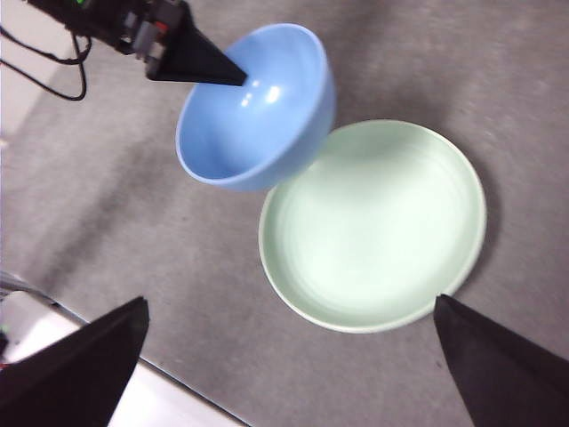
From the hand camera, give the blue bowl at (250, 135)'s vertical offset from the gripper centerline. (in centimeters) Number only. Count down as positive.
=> -0.4
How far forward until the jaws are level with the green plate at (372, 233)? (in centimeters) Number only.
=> 23.0
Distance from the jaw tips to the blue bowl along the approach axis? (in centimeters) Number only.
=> 27.1
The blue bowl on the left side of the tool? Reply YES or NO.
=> YES
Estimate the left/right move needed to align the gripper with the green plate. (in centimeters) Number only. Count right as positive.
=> +7.3
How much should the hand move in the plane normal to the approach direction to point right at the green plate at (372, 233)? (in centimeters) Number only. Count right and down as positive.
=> (+7.3, +7.8)
